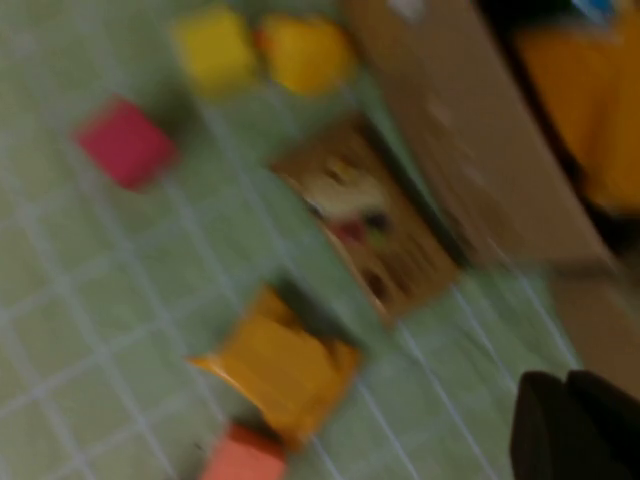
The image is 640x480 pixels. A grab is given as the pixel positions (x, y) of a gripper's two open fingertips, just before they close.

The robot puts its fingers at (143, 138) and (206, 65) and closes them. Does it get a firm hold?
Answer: No

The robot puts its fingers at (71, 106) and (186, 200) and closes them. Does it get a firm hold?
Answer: Yes

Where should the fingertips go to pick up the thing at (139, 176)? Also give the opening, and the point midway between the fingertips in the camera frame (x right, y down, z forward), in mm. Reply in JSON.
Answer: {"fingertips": [[94, 184], [169, 117]], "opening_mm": 61, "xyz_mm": [-113, -63, 372]}

